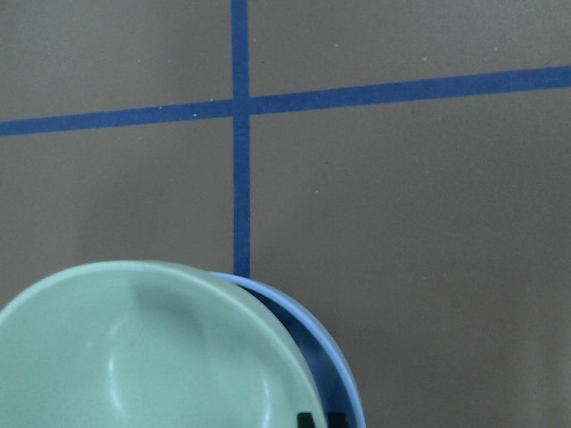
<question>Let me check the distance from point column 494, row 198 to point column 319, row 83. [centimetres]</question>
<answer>~10.7 cm</answer>
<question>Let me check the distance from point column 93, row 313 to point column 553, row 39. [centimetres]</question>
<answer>~24.9 cm</answer>
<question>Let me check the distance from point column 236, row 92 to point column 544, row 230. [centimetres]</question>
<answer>~17.4 cm</answer>
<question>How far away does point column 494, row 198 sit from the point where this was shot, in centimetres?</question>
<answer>Its depth is about 19.9 cm.</answer>
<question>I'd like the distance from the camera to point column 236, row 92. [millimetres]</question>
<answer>It's about 235 mm away.</answer>
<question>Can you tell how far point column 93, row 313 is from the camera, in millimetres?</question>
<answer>Depth: 187 mm.</answer>
